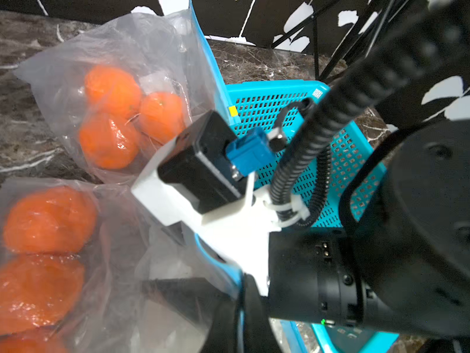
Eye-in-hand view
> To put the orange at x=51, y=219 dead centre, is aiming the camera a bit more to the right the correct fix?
No.
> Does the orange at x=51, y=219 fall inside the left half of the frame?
Yes.
